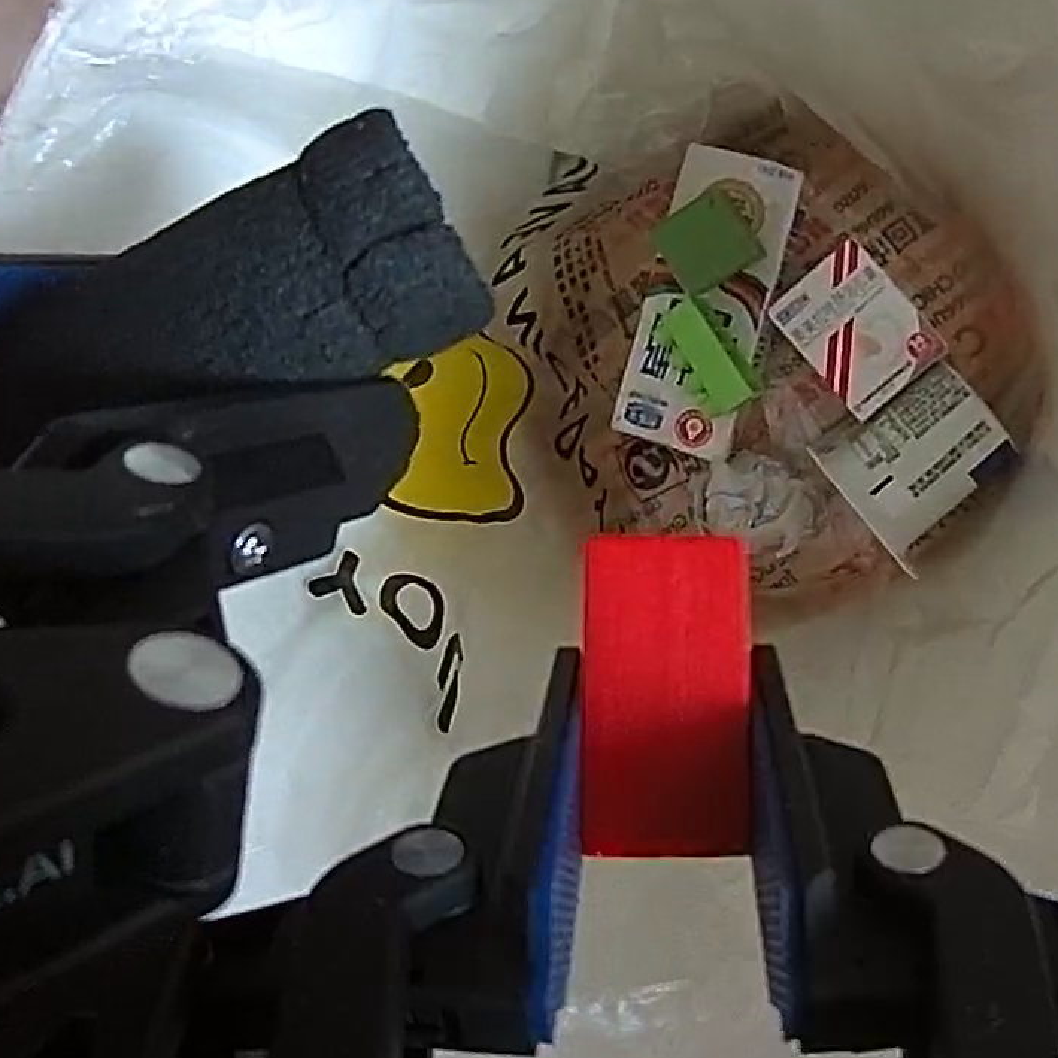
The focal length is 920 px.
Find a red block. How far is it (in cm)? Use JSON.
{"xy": [667, 676], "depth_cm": 10.7}
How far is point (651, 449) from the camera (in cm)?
37.3
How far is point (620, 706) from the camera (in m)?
0.107
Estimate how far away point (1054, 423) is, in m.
0.297
